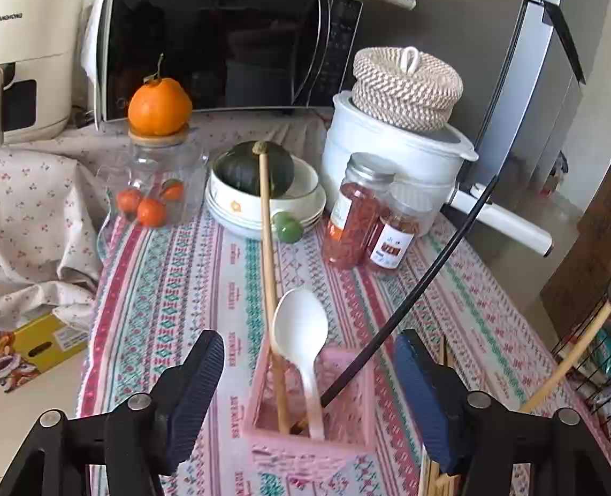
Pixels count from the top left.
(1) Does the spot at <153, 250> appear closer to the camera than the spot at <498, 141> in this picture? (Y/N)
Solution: Y
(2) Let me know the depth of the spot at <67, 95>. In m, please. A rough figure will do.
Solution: 0.39 meters
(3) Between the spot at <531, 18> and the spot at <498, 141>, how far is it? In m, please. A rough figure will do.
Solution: 0.28 meters
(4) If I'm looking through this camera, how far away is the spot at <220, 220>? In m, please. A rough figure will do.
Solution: 0.43 meters
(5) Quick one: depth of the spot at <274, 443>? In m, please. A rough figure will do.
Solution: 0.17 meters
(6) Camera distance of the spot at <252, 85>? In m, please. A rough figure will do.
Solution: 0.51 meters
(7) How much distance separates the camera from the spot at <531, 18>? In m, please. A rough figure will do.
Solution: 0.40 meters
